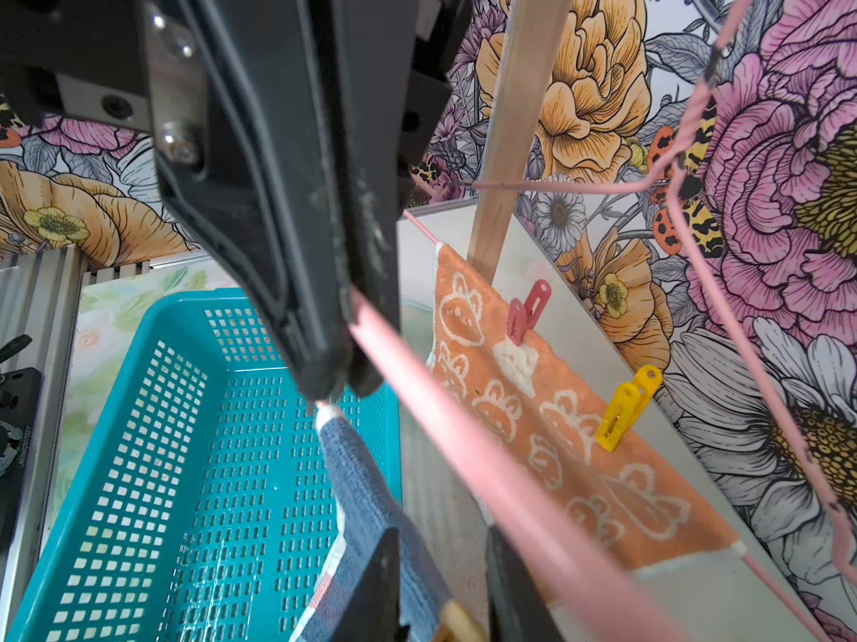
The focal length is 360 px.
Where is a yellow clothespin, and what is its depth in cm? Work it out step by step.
Position in the image: (627, 407)
Edge pixels: (599, 444), (654, 366)
Size in the image = sqrt((654 - 599)**2 + (444 - 366)**2) = 95 px
True size ~ 5.6 cm
Distance from the camera = focal length * true size / size in the image = 360 * 5.6 / 95 = 21.2 cm
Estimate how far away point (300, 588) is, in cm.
34.6
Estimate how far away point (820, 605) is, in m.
0.39
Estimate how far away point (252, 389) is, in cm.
45.0
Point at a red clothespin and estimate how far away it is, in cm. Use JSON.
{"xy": [526, 319], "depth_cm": 23.3}
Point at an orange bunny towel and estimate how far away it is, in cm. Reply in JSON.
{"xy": [550, 432], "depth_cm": 27.9}
